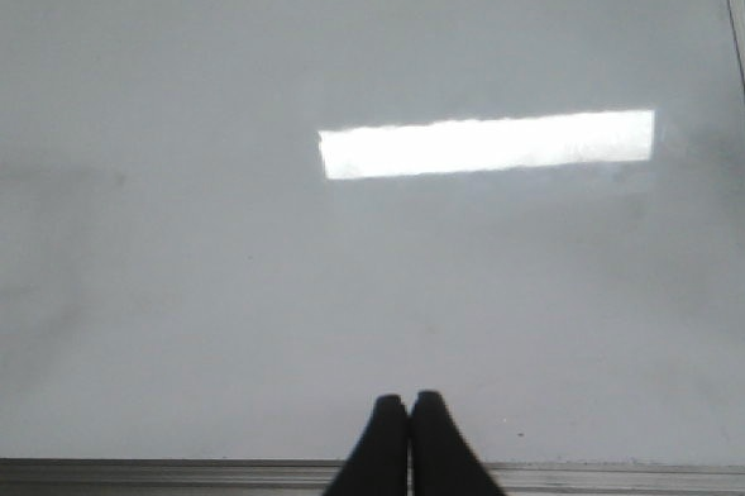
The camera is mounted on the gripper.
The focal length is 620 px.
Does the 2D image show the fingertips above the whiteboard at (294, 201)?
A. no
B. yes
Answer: A
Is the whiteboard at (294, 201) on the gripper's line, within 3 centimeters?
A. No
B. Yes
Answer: A
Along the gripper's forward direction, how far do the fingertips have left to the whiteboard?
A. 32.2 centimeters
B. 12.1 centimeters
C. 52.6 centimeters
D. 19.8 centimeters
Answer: D
